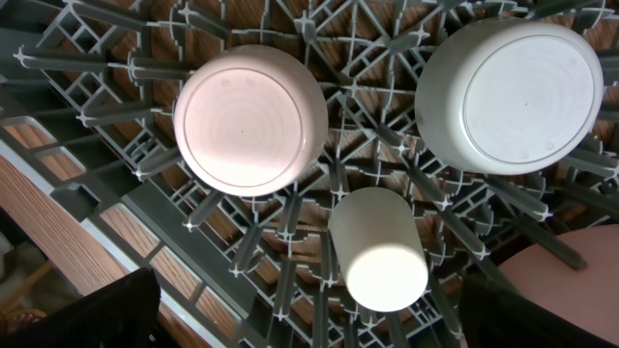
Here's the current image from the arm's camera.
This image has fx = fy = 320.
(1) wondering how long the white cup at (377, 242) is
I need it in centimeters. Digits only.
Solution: 9.8
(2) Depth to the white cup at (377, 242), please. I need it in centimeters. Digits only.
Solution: 21.0
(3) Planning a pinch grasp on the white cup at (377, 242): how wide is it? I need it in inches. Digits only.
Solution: 2.4
